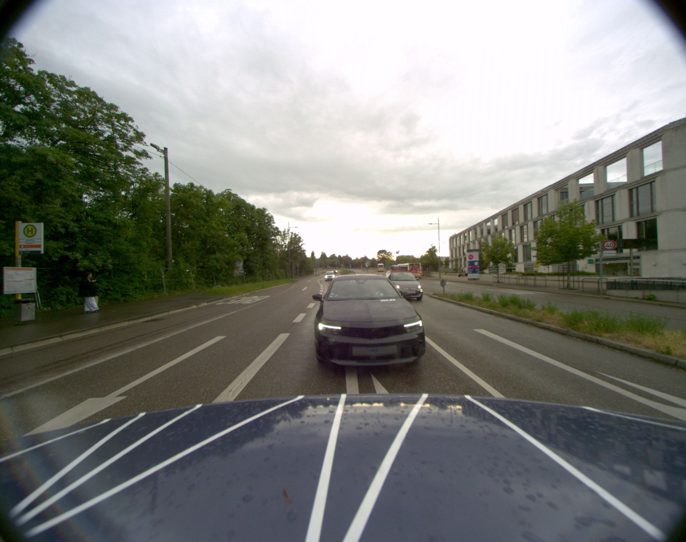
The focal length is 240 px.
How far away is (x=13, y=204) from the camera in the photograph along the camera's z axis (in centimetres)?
873

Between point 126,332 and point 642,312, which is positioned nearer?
point 126,332

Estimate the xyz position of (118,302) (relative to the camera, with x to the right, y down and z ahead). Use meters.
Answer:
(-12.77, 1.63, 13.63)

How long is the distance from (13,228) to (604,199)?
2062 inches

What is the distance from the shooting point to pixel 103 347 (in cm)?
621

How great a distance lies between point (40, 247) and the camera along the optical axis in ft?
25.6

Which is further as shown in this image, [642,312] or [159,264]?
[159,264]

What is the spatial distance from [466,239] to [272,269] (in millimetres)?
65080

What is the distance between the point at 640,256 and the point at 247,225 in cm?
4637

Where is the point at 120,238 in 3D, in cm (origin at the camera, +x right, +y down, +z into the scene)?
(-1372, -213, 1477)

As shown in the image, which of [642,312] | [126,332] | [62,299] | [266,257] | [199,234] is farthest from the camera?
[266,257]

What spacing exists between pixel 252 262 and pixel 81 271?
22205 millimetres

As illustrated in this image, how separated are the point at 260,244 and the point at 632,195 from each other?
162ft

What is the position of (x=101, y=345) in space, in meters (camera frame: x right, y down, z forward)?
(-6.46, 1.91, 6.42)

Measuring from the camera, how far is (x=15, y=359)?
18.2ft

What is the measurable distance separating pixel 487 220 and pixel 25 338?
75.1 meters

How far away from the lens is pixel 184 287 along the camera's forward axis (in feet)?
65.4

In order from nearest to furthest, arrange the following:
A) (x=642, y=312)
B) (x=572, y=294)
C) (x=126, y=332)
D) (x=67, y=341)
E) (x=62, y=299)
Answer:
(x=67, y=341) → (x=126, y=332) → (x=642, y=312) → (x=62, y=299) → (x=572, y=294)

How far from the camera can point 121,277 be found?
1413 cm

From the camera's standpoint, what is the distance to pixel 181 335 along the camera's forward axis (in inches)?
281

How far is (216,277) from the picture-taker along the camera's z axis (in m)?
24.6

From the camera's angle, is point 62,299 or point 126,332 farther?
point 62,299

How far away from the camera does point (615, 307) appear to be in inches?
441
